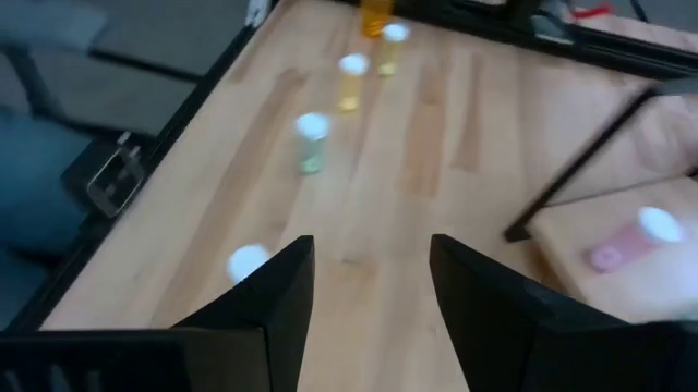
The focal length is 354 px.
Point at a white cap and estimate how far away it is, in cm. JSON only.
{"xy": [314, 124], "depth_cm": 31.1}
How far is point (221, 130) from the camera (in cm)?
37.2
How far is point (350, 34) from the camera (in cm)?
50.4
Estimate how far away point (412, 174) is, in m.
0.37
